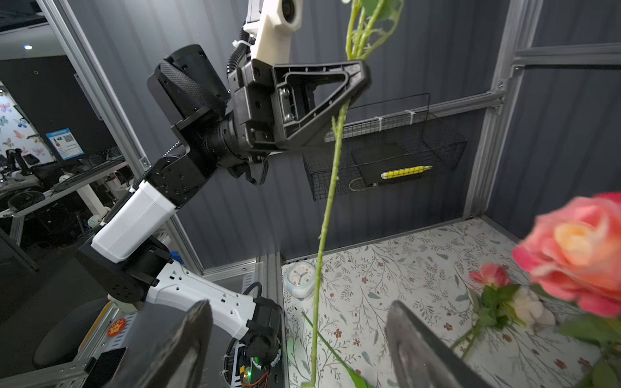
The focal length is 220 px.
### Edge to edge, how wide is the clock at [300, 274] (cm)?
About 9.2 cm

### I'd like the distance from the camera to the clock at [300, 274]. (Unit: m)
About 0.654 m

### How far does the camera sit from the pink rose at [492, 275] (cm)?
About 52.6 cm

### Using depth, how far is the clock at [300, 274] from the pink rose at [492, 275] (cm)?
About 48.4 cm

